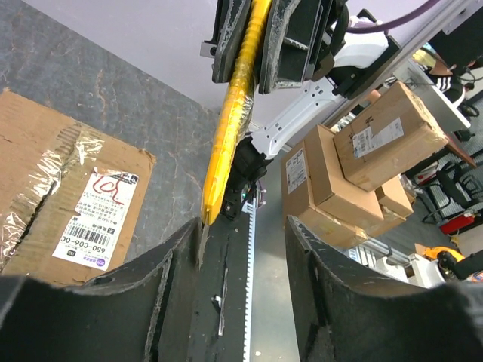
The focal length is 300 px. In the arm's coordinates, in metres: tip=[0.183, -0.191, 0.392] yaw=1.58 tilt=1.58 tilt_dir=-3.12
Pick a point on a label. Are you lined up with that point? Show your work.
Label: pixel (87, 241)
Where the gripper would land if it went straight down: (98, 353)
Offset right in the picture ≈ -0.063 m
Offset up in the picture ≈ 0.065 m
Picture right, in the arm's axes = (cos(yaw), sin(yaw)) = (cos(1.58), sin(1.58)) = (-0.009, 1.000)
Picture up, in the arm's axes = (-sin(yaw), cos(yaw)) = (-1.000, -0.009)
Move = offset right × picture right + offset up × picture up = -0.063 × (-0.009, 1.000) + 0.065 × (-1.000, -0.009) = (-0.064, -0.064) m
Goal = tip + move = (0.183, -0.191) + (-0.064, -0.064) = (0.119, -0.255) m
Length of the move = √((-0.064)² + (-0.064)²) = 0.091 m
Lined up (within 0.02 m)? 0.091 ≥ 0.02, so no
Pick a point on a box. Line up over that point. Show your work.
Box: pixel (74, 182)
Where the gripper would land if it went straight down: (98, 353)
Offset right in the picture ≈ -0.098 m
Offset up in the picture ≈ 0.126 m
Picture right, in the arm's axes = (cos(yaw), sin(yaw)) = (cos(1.58), sin(1.58)) = (-0.009, 1.000)
Picture up, in the arm's axes = (-sin(yaw), cos(yaw)) = (-1.000, -0.009)
Move = offset right × picture right + offset up × picture up = -0.098 × (-0.009, 1.000) + 0.126 × (-1.000, -0.009) = (-0.125, -0.099) m
Goal = tip + move = (0.183, -0.191) + (-0.125, -0.099) = (0.058, -0.290) m
Length of the move = √((-0.125)² + (-0.099)²) = 0.159 m
Lined up before the move (within 0.02 m)? 0.159 ≥ 0.02, so no
